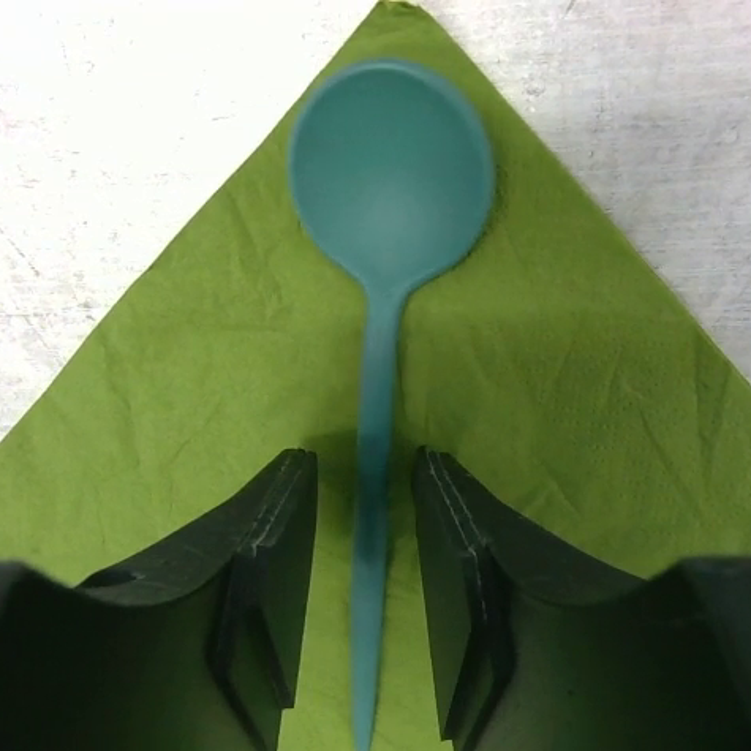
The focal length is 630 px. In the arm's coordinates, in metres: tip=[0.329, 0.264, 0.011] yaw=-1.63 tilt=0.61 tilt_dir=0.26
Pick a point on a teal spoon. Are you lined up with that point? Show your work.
Teal spoon: at (392, 160)
Spot straight below the gripper: (356, 453)
Gap right in the picture ≈ 0.009 m
Gap up in the picture ≈ 0.067 m
Picture right, in the arm's axes = (cos(yaw), sin(yaw)) = (cos(-1.63), sin(-1.63)) = (-0.059, -0.998)
Picture up, in the arm's axes = (-sin(yaw), cos(yaw)) = (0.998, -0.059)
Move = gap right × picture right + gap up × picture up = 0.009 × (-0.059, -0.998) + 0.067 × (0.998, -0.059) = (0.066, -0.013) m
Target = tip + move = (0.329, 0.264) + (0.066, -0.013) = (0.395, 0.251) m
Distance to move = √(0.066² + (-0.013)²) = 0.067 m
Lined up (within 0.02 m)? 0.067 ≥ 0.02, so no
